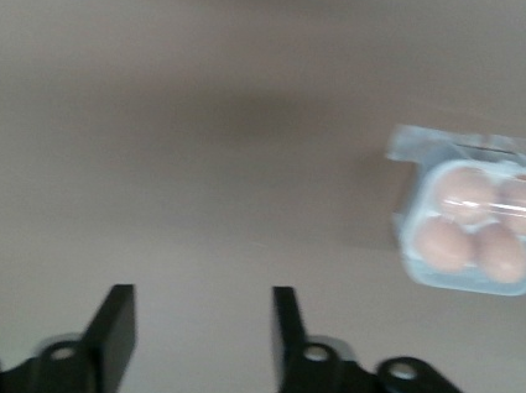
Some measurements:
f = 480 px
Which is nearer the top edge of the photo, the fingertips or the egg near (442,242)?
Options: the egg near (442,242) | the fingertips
the egg near (442,242)
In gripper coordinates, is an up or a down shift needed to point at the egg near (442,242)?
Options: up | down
down
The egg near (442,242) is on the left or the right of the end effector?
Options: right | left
right
